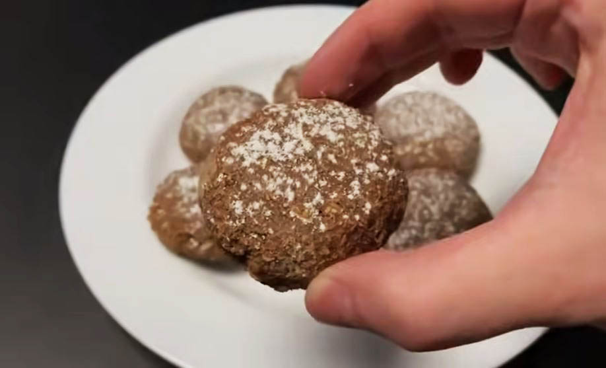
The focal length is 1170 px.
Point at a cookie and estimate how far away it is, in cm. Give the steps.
Pixel: (303, 190)
Opposite edges: (208, 220), (392, 162)
Apparent size = sqrt((392 - 208)^2 + (220 - 162)^2) = 193 px
Real size: about 5.1 cm
Distance from the camera = focal length * real size / apparent size = 1170 * 5.1 / 193 = 30.9 cm
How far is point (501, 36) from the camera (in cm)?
36.1
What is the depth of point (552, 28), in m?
0.34
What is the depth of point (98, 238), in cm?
40.3
